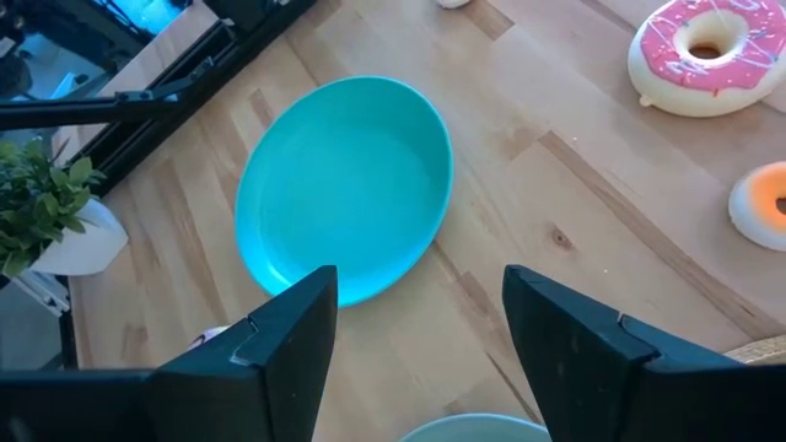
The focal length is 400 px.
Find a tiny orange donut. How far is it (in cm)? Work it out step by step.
Pixel: (757, 214)
Edge pixels: (757, 168), (757, 242)
Apparent size = 242 - 168 = 74 px
Actual size ≈ 4.0 cm
Depth = focal length · actual size / apparent size = 400 · 4.0 / 74 = 21.6 cm
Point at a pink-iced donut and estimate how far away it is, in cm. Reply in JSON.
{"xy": [705, 55], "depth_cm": 25.0}
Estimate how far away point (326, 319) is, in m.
0.090
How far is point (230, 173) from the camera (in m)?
0.410
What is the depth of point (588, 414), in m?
0.071
